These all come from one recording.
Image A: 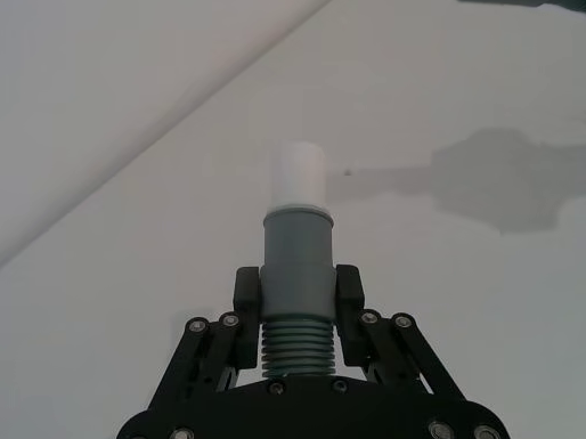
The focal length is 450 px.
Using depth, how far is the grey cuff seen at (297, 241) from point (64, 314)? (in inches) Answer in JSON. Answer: {"result_in": 9}
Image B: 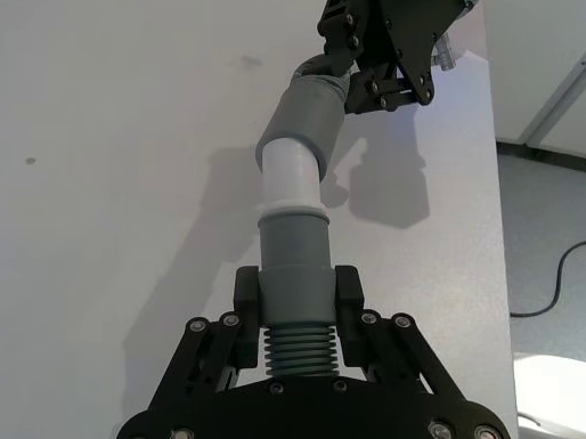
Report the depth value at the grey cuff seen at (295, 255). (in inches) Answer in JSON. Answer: {"result_in": 6}
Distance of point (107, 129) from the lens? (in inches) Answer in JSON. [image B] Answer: {"result_in": 13}
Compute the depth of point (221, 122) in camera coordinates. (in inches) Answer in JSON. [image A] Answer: {"result_in": 16}
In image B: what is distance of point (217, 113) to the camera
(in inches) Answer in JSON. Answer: {"result_in": 14}
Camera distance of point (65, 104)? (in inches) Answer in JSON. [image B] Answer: {"result_in": 13}
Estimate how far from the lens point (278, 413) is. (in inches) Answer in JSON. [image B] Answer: {"result_in": 5}
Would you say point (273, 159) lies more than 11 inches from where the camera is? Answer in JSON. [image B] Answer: {"result": false}
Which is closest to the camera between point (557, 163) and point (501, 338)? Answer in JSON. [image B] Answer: {"result": "point (501, 338)"}
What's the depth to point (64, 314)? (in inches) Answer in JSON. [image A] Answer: {"result_in": 12}
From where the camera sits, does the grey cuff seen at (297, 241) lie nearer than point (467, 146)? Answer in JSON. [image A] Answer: {"result": true}
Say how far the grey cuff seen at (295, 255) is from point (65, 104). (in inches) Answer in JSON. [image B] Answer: {"result_in": 10}
